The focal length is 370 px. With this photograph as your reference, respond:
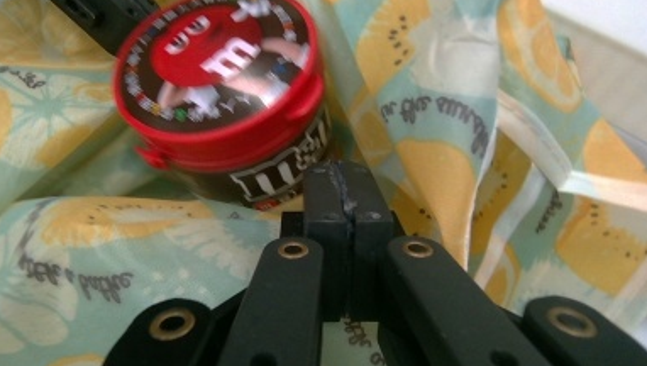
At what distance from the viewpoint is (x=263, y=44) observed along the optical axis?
0.106m

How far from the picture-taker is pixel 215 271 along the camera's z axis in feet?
0.304

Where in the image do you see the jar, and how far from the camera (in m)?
(221, 80), 0.101 m

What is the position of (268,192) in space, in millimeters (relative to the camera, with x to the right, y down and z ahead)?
(-16, 3, 109)

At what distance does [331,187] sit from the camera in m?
0.093

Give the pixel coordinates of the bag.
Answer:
(38,232)

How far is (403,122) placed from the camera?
0.377ft

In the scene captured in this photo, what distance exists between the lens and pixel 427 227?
94mm

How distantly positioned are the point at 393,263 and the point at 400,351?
0.055 feet

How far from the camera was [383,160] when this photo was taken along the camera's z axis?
106mm

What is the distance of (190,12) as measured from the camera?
11.7 centimetres

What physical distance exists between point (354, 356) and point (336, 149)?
76mm

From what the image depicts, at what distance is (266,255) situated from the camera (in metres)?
0.070

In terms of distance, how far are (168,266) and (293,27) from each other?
0.076m

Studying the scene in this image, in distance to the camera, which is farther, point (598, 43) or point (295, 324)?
point (598, 43)

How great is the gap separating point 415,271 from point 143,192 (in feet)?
0.451

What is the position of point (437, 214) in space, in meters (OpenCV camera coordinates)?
(0.028, 0.008, 0.090)

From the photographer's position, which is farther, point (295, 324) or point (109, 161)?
point (109, 161)

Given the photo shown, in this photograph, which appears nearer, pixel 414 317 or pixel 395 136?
pixel 414 317
